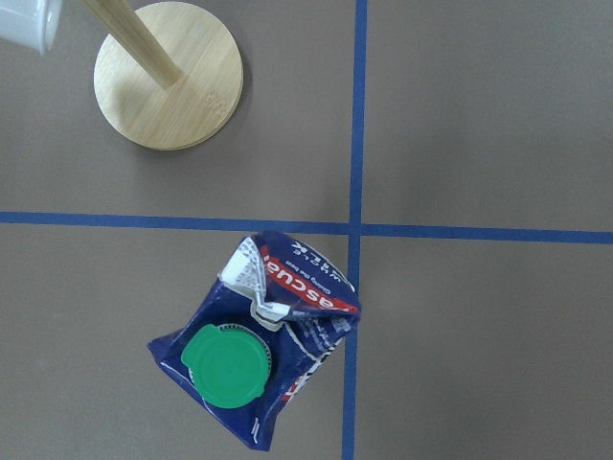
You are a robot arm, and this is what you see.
Measure the straight-line distance from the milk at (254, 360) to the point at (374, 298). Tell me briefly.
My estimate is 20.3 cm.
How far is the point at (400, 423) from where the picture was taken? Tell me briefly.
About 36.0 cm from the camera.
Which is further into the scene, the point at (28, 244) or the milk at (254, 360)? Tell me briefly.
The point at (28, 244) is deeper.
What is the depth value of the point at (116, 344)? Tell me briefly.
Roughly 37.3 cm.
What is the Euclidean distance between the point at (428, 437) and the point at (400, 423)? Tell me briefly.
~2.5 cm
how far away is the point at (374, 298) from the camera in this shot
Tell me briefly.
I'd estimate 36.6 cm.
